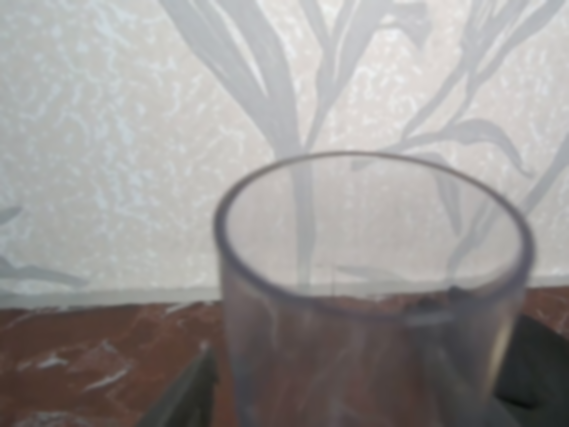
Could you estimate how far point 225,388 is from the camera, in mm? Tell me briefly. About 307 mm from the camera.
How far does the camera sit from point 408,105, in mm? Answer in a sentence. Its depth is about 332 mm.
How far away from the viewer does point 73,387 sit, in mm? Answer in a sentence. It's 321 mm away.
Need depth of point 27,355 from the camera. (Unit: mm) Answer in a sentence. Its depth is about 351 mm.
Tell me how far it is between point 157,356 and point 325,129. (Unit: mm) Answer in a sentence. I'd say 254 mm.
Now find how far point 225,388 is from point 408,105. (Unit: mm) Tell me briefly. Roughly 297 mm.
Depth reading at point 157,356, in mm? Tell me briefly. Maybe 339 mm.
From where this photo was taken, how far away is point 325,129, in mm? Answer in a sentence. Point 325,129 sits about 346 mm away.
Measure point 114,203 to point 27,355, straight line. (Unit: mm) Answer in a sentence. My estimate is 143 mm.
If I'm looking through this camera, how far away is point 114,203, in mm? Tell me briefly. Close to 389 mm.
